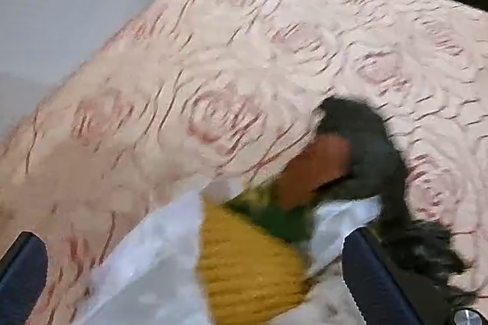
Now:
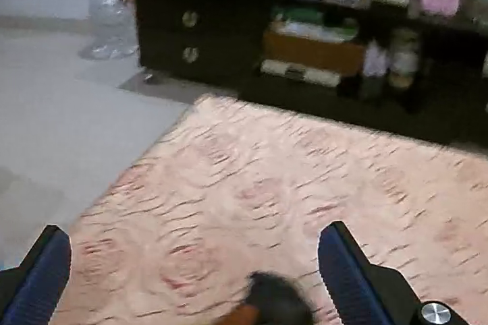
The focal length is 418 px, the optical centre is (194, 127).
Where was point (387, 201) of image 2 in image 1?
[442, 53]
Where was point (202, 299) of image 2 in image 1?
[246, 154]
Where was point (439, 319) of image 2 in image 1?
on the gripper
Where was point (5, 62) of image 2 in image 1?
out of view
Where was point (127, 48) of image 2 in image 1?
out of view
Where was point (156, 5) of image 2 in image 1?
out of view
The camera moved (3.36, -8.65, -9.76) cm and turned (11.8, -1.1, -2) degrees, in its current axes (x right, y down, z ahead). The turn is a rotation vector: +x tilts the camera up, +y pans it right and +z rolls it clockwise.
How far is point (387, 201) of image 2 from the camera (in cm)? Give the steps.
In image 1: (442, 53)
Lens distortion: too large to triangulate
Depth ≈ 49.9 cm
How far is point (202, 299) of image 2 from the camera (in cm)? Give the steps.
In image 1: (246, 154)
Lens distortion: too large to triangulate
Depth ≈ 38.4 cm
